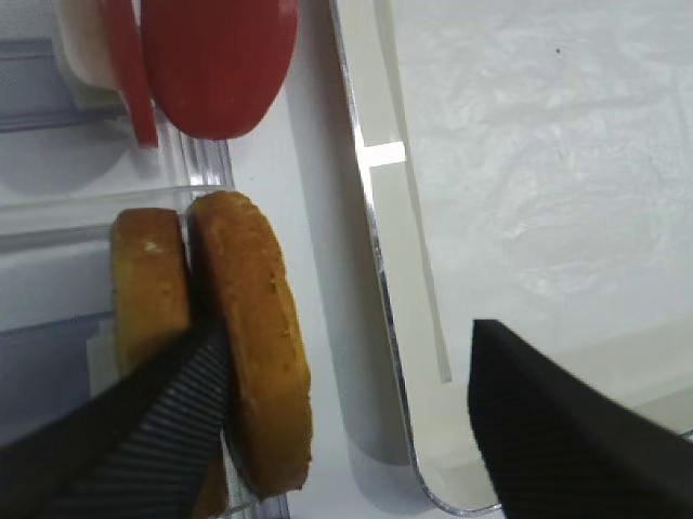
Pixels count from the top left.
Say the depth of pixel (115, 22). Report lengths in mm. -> 159 millimeters
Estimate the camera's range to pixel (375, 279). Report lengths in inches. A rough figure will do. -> 10 inches
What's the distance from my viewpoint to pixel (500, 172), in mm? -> 268 millimeters
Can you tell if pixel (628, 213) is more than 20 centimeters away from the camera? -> yes
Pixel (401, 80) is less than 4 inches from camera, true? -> no
